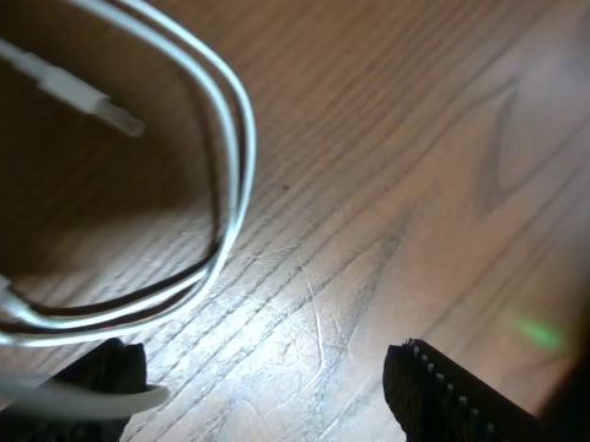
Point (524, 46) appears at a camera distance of 19.7 centimeters.
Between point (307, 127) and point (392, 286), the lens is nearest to point (307, 127).
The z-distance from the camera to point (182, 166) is 12.8 centimeters.
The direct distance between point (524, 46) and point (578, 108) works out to 6.0 centimeters.
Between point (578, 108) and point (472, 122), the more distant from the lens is point (578, 108).
